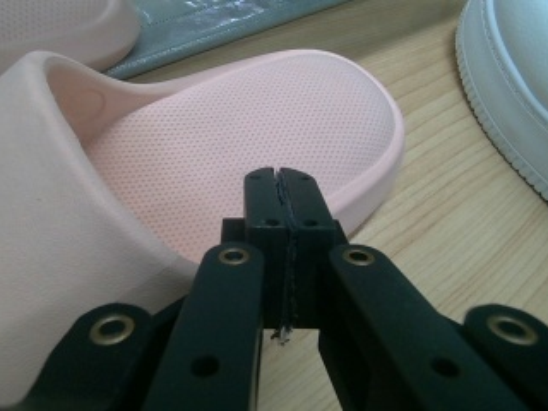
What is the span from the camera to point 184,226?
112mm

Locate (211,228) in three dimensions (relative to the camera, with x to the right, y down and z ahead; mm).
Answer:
(-20, 7, 116)

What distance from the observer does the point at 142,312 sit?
0.062 meters

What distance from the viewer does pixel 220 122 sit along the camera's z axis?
0.135 m

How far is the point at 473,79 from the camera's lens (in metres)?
0.219

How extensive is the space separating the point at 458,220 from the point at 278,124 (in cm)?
10.1

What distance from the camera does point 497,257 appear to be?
175 millimetres

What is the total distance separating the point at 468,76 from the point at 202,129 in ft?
0.568

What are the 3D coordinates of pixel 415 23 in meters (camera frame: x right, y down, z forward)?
(0.094, -0.122, 0.254)

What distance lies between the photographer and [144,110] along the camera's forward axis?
0.419 feet

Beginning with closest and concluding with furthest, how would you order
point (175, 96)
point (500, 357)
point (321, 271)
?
1. point (500, 357)
2. point (321, 271)
3. point (175, 96)

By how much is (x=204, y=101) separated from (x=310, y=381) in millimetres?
109

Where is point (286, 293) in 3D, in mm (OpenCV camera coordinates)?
(3, 20, 83)

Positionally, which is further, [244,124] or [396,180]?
[396,180]

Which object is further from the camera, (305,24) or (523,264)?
(305,24)

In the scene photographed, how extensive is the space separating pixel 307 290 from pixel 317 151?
0.255ft

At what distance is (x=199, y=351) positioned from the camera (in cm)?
5.2

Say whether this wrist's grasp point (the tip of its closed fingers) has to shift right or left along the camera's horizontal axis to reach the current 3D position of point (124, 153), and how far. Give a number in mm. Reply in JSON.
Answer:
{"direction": "left", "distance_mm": 52}

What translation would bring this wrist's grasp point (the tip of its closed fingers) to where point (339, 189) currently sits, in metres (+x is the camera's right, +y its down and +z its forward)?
(0.022, -0.008, 0.031)

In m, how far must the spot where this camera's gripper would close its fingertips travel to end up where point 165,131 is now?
0.051

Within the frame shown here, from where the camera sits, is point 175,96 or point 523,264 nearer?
point 175,96

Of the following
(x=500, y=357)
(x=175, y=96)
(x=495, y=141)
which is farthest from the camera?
(x=495, y=141)

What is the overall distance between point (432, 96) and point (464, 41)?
0.043 metres

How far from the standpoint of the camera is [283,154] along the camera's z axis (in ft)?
0.458

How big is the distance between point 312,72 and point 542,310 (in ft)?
0.472

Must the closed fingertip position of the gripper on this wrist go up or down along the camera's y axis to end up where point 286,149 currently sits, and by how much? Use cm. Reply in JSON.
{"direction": "up", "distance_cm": 2.3}

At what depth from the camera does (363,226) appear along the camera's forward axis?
6.64 inches
